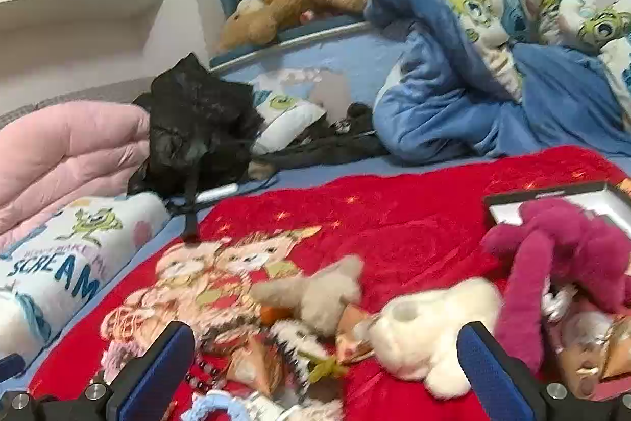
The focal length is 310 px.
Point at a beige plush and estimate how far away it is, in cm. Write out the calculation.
Position in the image: (321, 289)
Opposite edges: (305, 275), (324, 335)
Span in the image = √((324 − 305)² + (335 − 275)²) = 63 px
Real span ≈ 5.5 cm
Distance from the camera = focal length × real span ÷ span in the image = 310 × 5.5 ÷ 63 = 27.1 cm
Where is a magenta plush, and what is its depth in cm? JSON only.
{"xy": [577, 253], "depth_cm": 18.3}
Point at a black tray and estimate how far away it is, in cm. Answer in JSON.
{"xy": [565, 191], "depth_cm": 33.9}
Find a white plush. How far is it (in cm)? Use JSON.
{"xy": [434, 328], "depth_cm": 20.2}
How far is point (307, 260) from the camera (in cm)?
42.9
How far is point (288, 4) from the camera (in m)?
1.046
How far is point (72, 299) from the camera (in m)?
0.409
